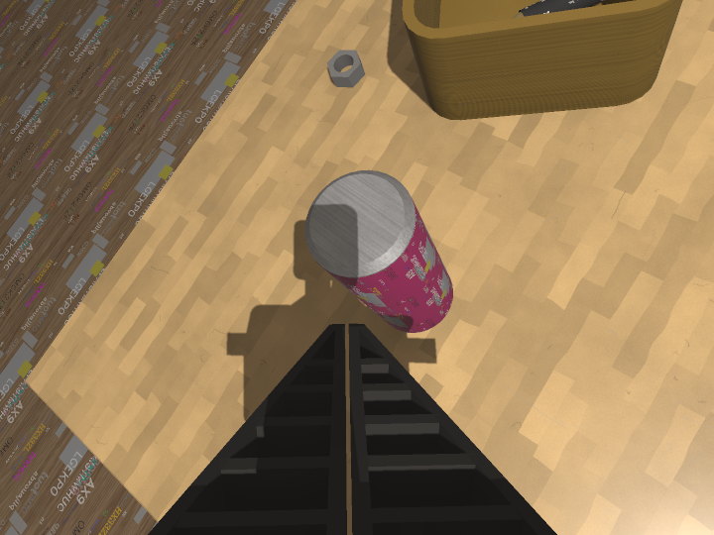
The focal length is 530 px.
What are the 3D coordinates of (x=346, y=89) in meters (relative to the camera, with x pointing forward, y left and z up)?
(0.431, 0.009, 0.146)

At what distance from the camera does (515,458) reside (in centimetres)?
30.9

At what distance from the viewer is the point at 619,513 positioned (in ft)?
0.937

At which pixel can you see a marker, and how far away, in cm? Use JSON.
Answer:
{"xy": [554, 6], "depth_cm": 37.4}

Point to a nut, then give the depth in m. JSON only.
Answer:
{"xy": [344, 61], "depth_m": 0.433}

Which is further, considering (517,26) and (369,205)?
(517,26)

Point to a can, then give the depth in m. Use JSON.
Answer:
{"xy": [380, 250], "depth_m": 0.229}

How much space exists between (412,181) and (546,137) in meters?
0.098

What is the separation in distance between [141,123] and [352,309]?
1243 millimetres

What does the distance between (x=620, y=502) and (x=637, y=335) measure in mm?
94

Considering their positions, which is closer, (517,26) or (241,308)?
(517,26)

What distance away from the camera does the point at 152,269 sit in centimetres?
43.3

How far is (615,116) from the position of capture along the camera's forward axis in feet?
1.166

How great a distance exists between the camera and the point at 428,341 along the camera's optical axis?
1.135 feet

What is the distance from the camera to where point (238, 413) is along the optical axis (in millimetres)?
371

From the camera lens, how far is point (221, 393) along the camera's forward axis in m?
0.379

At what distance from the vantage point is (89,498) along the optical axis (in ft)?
3.592

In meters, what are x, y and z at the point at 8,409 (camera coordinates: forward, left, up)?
(1.232, 0.816, -0.333)

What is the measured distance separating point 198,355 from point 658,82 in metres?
0.376

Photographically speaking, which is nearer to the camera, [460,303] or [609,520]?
[609,520]
